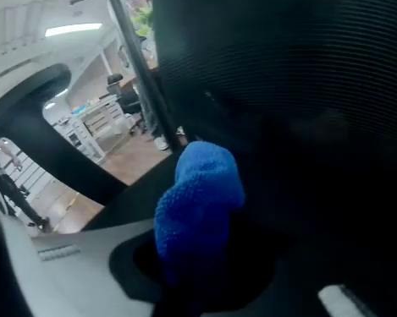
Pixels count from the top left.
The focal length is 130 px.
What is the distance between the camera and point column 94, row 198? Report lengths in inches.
7.2 in
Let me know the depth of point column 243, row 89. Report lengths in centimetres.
11.1 cm
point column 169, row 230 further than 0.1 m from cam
nope
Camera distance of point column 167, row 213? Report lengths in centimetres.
6.4 cm
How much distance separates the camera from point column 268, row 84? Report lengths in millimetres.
95 mm
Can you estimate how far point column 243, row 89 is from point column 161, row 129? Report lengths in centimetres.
36.1 cm
